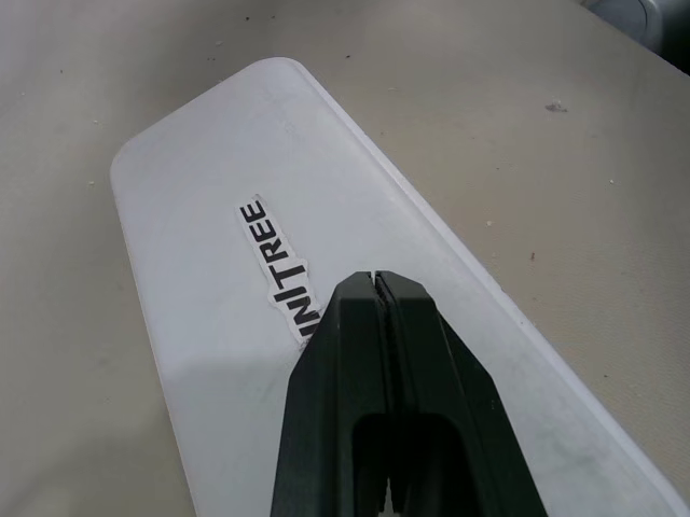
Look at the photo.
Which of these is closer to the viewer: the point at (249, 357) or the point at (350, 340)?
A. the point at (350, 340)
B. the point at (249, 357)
A. the point at (350, 340)
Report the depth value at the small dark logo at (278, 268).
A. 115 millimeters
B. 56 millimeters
A. 115 millimeters
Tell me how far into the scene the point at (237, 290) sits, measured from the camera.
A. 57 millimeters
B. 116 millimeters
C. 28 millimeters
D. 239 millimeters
B. 116 millimeters
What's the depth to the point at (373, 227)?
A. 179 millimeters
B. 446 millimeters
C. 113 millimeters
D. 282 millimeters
C. 113 millimeters
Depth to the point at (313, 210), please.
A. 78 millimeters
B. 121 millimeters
B. 121 millimeters
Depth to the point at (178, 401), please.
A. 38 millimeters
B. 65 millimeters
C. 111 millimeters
C. 111 millimeters
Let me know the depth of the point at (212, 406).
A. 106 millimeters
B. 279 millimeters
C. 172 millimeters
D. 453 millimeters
A. 106 millimeters
